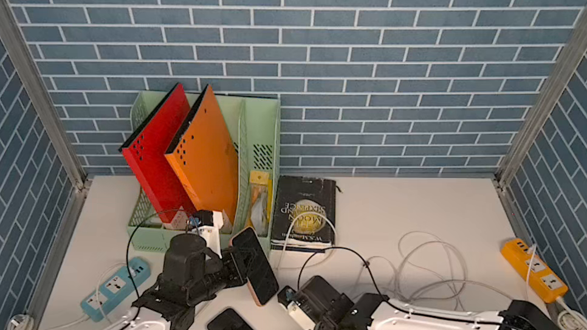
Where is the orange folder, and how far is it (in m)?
(198, 151), 0.886 m
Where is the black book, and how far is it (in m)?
(304, 221), 1.102 m
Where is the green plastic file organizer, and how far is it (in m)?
(145, 224), 1.114 m
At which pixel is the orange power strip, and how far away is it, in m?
(519, 254), 1.044 m
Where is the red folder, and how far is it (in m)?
(144, 152), 0.887 m
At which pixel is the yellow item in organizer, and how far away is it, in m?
(260, 185), 1.188 m
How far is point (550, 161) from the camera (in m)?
1.08
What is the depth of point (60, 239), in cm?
116.1
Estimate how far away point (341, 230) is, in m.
1.12
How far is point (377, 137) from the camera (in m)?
1.17
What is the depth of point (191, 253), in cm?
67.2
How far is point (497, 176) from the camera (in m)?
1.27
